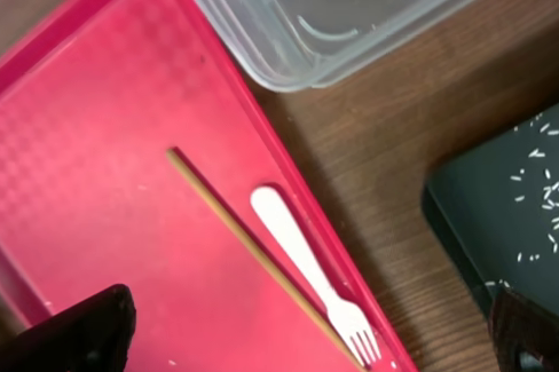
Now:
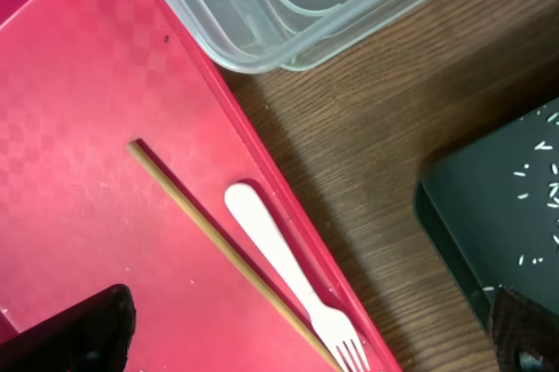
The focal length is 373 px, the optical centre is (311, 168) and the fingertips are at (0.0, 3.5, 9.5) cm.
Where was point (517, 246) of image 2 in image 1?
[515, 244]
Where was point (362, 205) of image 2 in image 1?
[374, 206]
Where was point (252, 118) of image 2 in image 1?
[277, 129]
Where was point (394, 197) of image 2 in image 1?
[403, 199]
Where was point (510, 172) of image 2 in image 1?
[507, 176]
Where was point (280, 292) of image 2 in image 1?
[299, 286]
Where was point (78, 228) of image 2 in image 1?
[117, 227]
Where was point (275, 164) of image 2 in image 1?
[297, 169]
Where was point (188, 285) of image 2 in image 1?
[215, 280]
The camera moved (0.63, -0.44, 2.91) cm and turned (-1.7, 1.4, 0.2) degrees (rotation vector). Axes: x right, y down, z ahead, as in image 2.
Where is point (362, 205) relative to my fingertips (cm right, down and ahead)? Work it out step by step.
Match in image 1: (374, 206)
Lens distortion: small
Without the rotation = (374, 206) rotated by (1.7, -1.4, -0.2) degrees = (365, 195)
Shift in y = 195 - 205 = -10 px
Pixels from centre = 195 - 168 = 27 px
Depth = (focal length × move down - pixels from centre × move ahead) / shift = (373 × (-0.44) - 27 × 2.91) / (-10) = (-164.12 - 78.57) / (-10) = -242.69 / (-10) = 24.3 cm
Right of the camera = (x - centre x) × depth / focal length = (362 - 311) × 24.3 / 373 = 3.3 cm
Down from the camera = (y - centre y) × depth / focal length = (205 - 168) × 24.3 / 373 = 2.4 cm
Offset = (right, down, depth) - fingertips = (3.3, 2.4, 24.3) - (0.0, 3.5, 9.5) = (3.3, -1.1, 14.8) cm
Would the fingertips close on that exact spot? no
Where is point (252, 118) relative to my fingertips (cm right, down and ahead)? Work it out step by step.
Match in image 1: (277, 129)
Lens distortion: small, but there's too little parallax to triangulate reliably
Estimated depth ≈ 23.8 cm
Right of the camera = (x - centre x) × depth / focal length = (252 - 311) × 23.8 / 373 = -3.8 cm
Down from the camera = (y - centre y) × depth / focal length = (118 - 168) × 23.8 / 373 = -3.2 cm
Offset = (right, down, depth) - fingertips = (-3.8, -3.2, 23.8) - (0.0, 3.5, 9.5) = (-3.8, -6.7, 14.3) cm
Would the fingertips close on that exact spot? no
